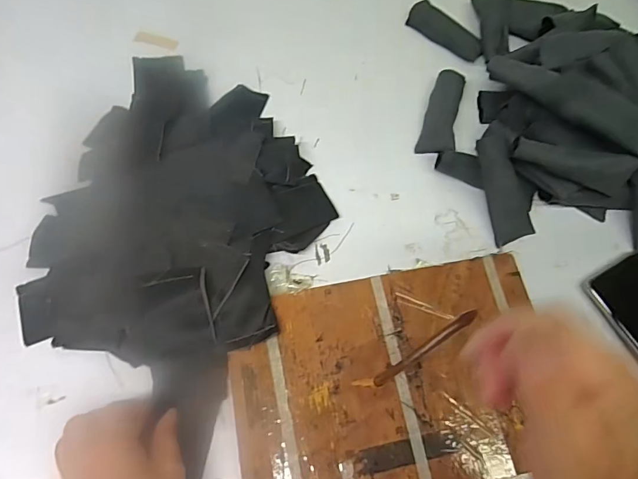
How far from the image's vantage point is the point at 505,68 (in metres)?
0.420

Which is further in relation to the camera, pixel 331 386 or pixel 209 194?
pixel 209 194

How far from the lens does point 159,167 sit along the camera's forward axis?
397 mm

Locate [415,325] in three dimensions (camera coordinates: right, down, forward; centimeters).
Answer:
(8.4, 7.5, 37.3)

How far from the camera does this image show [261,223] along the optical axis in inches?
15.40

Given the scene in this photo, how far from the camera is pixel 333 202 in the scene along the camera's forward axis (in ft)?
1.404

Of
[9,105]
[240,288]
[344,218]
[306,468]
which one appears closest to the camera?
[306,468]

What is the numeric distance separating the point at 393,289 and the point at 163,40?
0.399m

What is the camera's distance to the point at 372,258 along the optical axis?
16.11 inches

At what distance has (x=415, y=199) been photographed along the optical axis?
0.434 meters

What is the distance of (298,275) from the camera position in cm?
39.9

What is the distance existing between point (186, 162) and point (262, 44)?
0.202m

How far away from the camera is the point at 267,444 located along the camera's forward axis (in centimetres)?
33.5

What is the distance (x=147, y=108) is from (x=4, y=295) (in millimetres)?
220

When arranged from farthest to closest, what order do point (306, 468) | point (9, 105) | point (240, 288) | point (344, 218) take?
point (9, 105) → point (344, 218) → point (240, 288) → point (306, 468)

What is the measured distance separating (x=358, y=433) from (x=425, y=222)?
0.205 meters

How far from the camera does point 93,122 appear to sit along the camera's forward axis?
45.6 centimetres

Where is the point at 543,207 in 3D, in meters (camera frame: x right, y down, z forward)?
(0.231, -0.033, 0.433)

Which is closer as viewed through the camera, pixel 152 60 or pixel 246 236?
pixel 246 236

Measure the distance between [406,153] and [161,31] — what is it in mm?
330

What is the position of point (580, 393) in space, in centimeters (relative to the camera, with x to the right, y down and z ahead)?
(10.2, 6.0, 16.6)

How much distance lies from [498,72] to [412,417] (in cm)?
34.1
